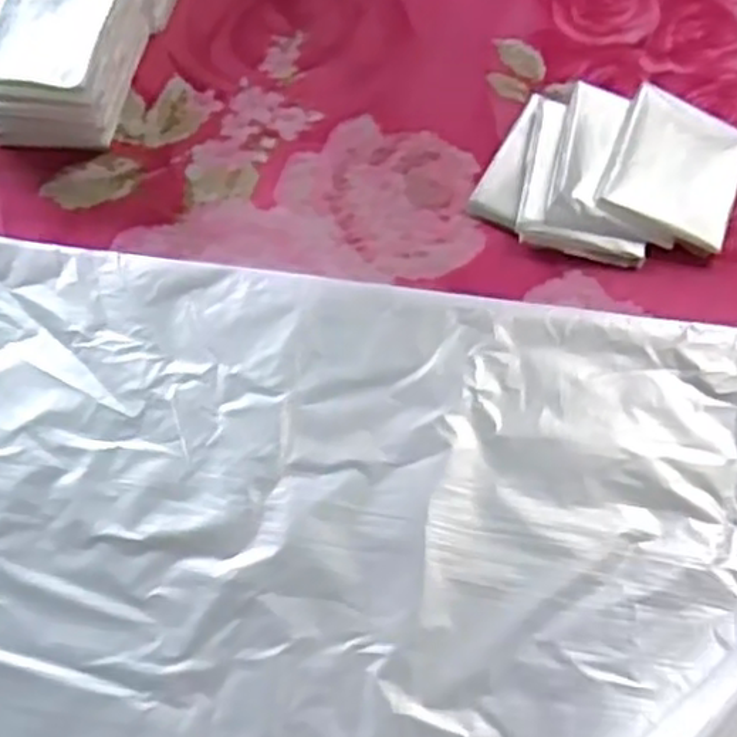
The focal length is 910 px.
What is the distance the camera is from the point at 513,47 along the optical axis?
1.677ft

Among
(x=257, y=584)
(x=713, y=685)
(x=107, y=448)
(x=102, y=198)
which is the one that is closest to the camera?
(x=713, y=685)

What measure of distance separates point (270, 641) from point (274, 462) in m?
0.077

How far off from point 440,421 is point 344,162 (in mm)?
160

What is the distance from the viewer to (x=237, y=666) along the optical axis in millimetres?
352

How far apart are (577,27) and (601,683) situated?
0.358 meters

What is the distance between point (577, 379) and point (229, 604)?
181 mm

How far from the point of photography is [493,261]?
1.468 ft

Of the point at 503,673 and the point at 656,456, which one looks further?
the point at 656,456

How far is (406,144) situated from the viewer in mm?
485

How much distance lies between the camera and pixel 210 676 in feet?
1.153

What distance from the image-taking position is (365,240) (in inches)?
17.97

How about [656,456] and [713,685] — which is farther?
[656,456]

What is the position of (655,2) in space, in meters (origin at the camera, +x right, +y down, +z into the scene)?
(0.162, -0.206, 0.529)

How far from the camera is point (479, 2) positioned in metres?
0.531

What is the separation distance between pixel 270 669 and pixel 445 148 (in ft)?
0.913

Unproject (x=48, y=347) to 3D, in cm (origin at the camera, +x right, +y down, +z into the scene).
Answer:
(-15.0, -0.9, 42.9)

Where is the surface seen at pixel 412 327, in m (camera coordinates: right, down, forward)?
(0.020, -0.018, 0.421)

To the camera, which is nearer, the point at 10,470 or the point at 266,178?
the point at 10,470

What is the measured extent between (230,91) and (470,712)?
348mm

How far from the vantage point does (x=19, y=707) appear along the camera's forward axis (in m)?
0.351

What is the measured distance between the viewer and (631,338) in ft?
1.370

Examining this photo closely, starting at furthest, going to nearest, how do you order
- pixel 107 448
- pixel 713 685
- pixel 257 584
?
pixel 107 448 → pixel 257 584 → pixel 713 685
